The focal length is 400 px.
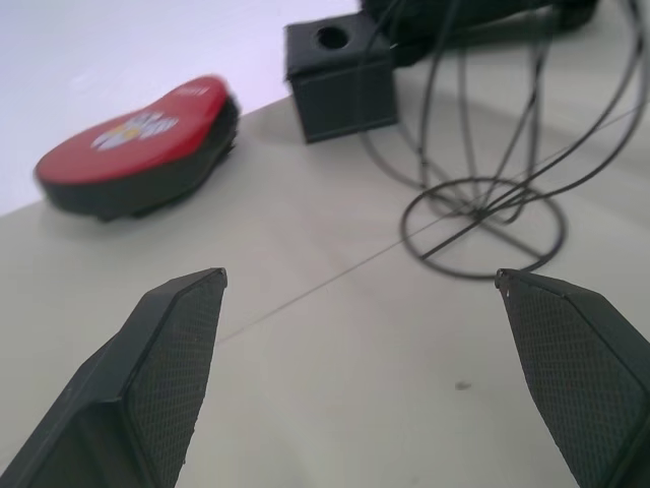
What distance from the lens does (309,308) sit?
0.30m

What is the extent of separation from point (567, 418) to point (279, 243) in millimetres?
302

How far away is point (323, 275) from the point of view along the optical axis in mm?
321

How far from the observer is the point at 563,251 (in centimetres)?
28.4

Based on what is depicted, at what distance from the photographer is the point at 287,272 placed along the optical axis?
332 mm

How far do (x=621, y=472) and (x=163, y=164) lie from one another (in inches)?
16.59

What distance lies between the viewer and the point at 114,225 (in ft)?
1.49

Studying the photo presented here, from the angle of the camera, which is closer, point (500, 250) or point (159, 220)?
point (500, 250)

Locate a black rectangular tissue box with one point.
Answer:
[341,75]

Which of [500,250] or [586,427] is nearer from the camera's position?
[586,427]

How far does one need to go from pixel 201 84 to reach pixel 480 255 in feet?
1.33

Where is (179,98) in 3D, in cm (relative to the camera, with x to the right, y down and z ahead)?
(-18.3, -18.9, 50.7)

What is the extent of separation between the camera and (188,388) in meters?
0.07

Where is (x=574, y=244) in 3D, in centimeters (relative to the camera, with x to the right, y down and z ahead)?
(18.0, -0.2, 28.6)

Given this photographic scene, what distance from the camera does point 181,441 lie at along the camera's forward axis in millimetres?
72

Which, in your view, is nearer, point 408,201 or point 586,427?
point 586,427

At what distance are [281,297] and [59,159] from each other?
12.75 inches

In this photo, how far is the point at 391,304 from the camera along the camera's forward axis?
0.933ft
